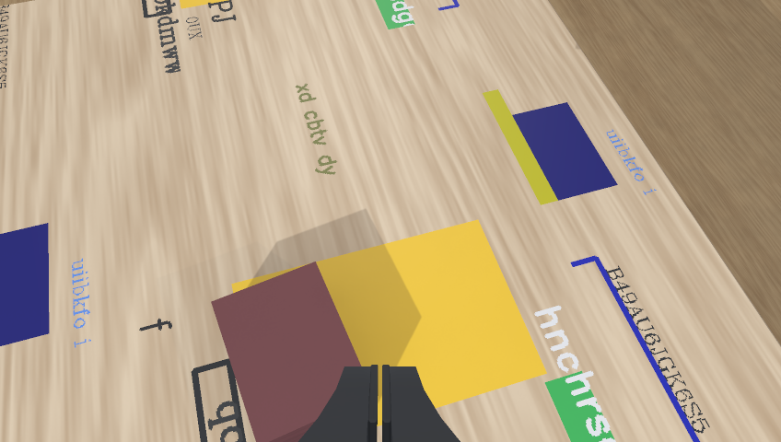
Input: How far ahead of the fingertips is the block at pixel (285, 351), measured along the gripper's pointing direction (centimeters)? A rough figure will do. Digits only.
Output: 11
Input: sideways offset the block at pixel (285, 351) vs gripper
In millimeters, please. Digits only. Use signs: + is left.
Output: 37
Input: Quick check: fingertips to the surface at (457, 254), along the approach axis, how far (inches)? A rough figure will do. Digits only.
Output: 6
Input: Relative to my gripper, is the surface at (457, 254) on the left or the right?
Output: right
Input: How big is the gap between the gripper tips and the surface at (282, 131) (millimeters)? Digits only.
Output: 217
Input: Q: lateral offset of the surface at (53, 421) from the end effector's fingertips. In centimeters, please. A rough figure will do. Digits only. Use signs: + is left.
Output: 13
